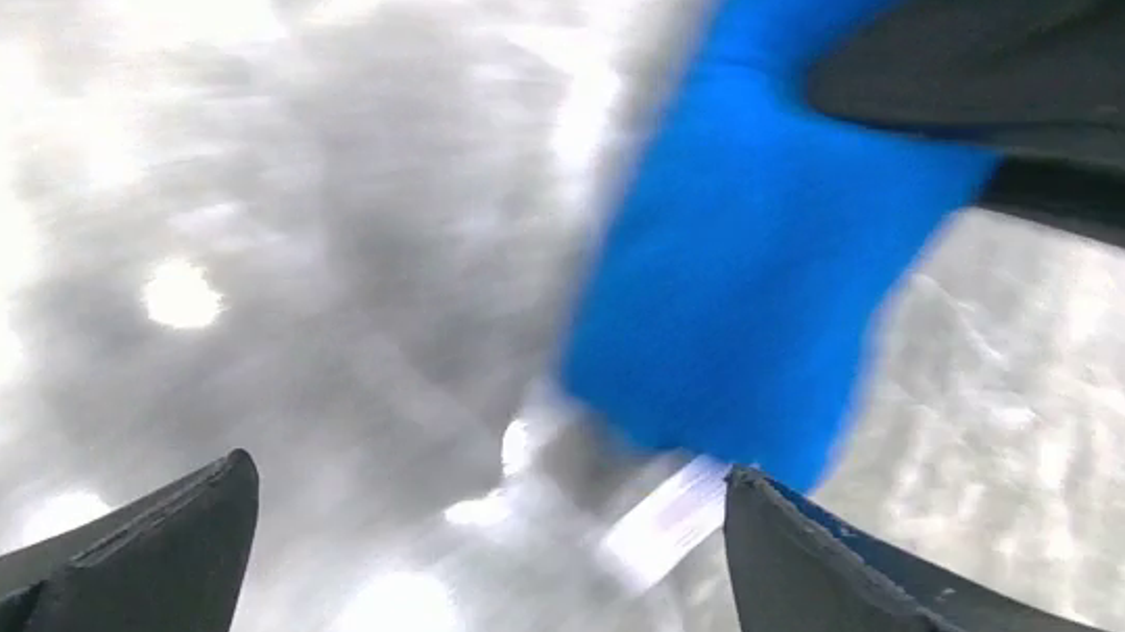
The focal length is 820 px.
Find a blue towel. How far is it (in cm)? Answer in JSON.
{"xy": [767, 224], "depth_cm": 16.8}
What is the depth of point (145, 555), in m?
0.105
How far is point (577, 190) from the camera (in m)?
0.209
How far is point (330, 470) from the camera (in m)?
0.200
